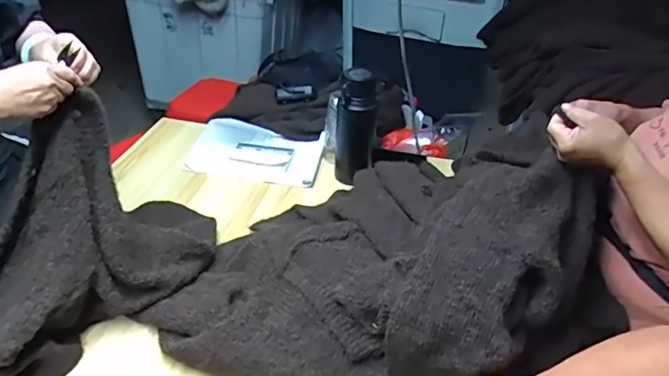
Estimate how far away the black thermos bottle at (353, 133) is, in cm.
107.7
